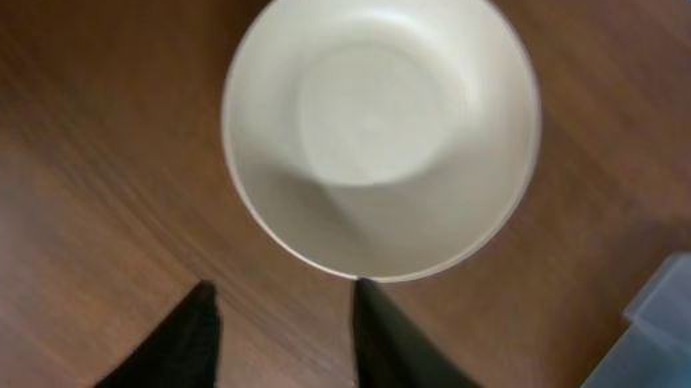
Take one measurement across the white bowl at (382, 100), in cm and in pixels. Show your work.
Physical size ≈ 20.2 cm
Opposite edges: (222, 120), (539, 120)
Size in pixels = 539 − 222 = 317 px
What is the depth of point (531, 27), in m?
0.34
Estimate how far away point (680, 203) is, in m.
0.35
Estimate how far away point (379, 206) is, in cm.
31.9
